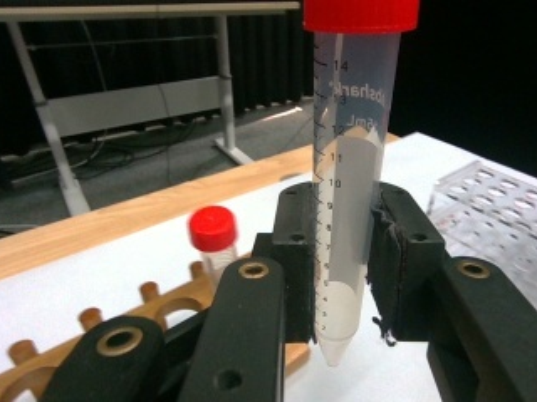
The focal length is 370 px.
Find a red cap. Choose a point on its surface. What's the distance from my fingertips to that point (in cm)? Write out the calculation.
Where the fingertips would meet: pixel (338, 225), depth ≈ 11.4 cm
Red cap: pixel (212, 221), depth ≈ 16.0 cm
Ahead = object depth − fingertip depth = 16.0 − 11.4 = 4.6 cm
Right of the fingertips ≈ -5.1 cm
Down from the fingertips ≈ 0.1 cm
Total distance = √(ahead² + right² + down²) = √(4.6² + (-5.1)² + 0.1²) = 6.9 cm
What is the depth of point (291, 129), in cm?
221.7
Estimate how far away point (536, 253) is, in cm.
30.3
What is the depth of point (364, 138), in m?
0.070
